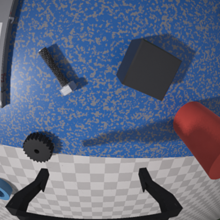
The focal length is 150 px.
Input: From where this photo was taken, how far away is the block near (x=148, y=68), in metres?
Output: 0.112 m.
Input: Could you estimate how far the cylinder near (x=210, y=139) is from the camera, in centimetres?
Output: 11.6 cm.
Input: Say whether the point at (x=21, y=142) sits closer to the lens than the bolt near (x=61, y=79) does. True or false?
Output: False.
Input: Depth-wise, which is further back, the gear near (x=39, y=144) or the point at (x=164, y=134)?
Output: The point at (x=164, y=134).
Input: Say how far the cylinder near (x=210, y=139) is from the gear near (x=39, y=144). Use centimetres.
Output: 18.4 cm.
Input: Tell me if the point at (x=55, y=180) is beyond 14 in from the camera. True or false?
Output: False.
